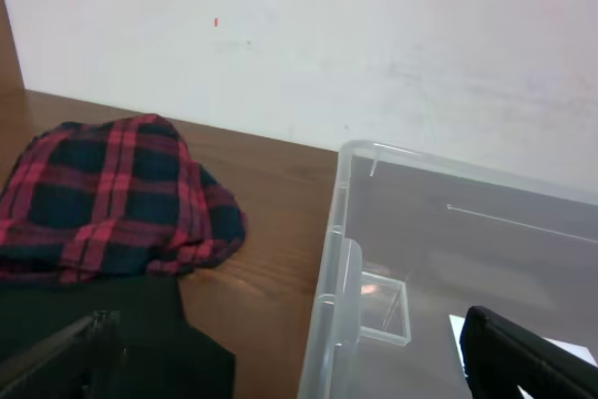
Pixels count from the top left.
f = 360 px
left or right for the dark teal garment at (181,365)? Left.
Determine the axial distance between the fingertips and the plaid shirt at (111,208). 21.4 cm.
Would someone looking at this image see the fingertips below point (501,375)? No.
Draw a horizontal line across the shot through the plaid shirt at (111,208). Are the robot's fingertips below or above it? Below.
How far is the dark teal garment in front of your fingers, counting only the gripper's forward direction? 9.1 cm.
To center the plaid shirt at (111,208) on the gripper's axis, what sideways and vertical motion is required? Left by 15.3 cm and down by 7.6 cm.
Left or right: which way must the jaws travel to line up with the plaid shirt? Left.
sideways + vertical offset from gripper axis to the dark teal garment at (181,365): Left by 6.6 cm and down by 12.7 cm.
